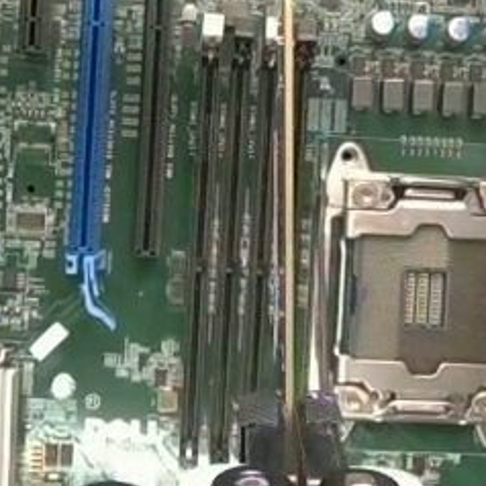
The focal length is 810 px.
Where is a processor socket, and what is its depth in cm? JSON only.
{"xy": [425, 284], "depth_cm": 27.6}
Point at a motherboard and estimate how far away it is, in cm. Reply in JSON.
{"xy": [66, 35], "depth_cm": 27.3}
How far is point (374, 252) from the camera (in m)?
0.275
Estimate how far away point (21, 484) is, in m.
0.270
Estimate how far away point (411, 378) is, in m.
0.273
